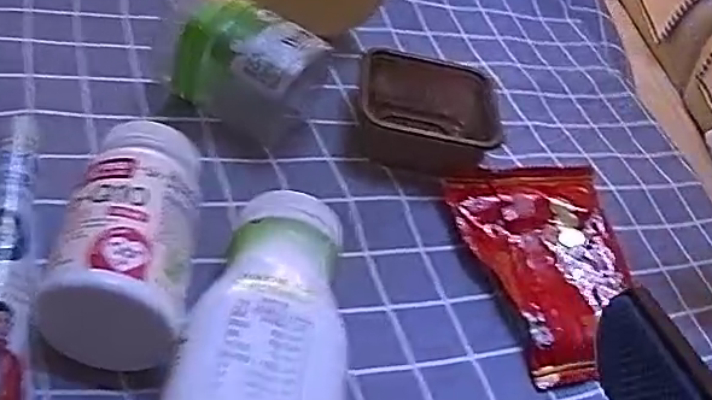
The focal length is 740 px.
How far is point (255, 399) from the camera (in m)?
0.181
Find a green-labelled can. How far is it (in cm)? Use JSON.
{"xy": [246, 59], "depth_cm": 31.8}
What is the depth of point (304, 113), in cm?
35.3
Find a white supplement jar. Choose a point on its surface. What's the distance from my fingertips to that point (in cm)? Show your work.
Where the fingertips would meet: pixel (286, 291), depth ≈ 13.1 cm
White supplement jar: pixel (126, 240), depth ≈ 22.0 cm
Ahead = object depth - fingertip depth = 22.0 - 13.1 = 8.9 cm
Right of the fingertips ≈ -4.9 cm
Down from the fingertips ≈ 0.9 cm
Straight-line distance = √(ahead² + right² + down²) = √(8.9² + (-4.9)² + 0.9²) = 10.2 cm
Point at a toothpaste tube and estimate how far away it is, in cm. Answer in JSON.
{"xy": [5, 270], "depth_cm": 22.2}
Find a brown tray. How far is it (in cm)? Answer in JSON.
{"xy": [427, 107], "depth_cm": 35.6}
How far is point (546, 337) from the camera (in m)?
0.273
